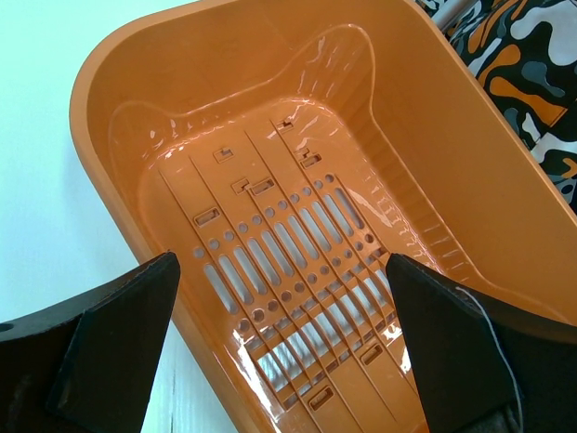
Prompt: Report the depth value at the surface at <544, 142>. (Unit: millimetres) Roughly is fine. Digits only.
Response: 274

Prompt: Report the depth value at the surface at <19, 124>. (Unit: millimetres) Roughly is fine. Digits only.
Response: 328

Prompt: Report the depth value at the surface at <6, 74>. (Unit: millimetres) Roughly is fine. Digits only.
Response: 339

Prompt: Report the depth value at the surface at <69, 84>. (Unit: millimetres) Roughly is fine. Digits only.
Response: 352

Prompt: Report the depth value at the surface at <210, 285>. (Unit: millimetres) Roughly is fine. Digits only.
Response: 328

